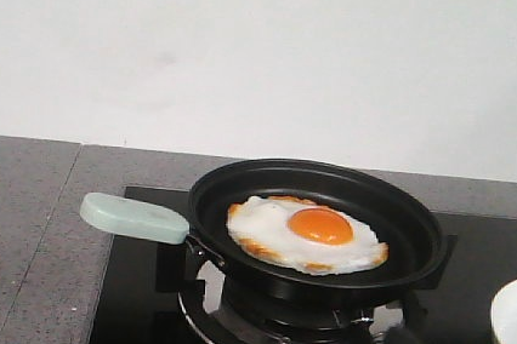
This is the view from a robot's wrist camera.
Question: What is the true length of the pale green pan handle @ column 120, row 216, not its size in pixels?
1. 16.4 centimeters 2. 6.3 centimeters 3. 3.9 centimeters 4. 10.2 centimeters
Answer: 2. 6.3 centimeters

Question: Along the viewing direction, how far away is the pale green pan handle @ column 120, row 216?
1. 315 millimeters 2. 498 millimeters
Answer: 1. 315 millimeters

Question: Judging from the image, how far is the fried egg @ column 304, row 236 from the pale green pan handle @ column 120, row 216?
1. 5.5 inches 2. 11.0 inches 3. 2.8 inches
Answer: 1. 5.5 inches

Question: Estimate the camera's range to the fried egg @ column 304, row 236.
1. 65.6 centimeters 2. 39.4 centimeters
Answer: 2. 39.4 centimeters

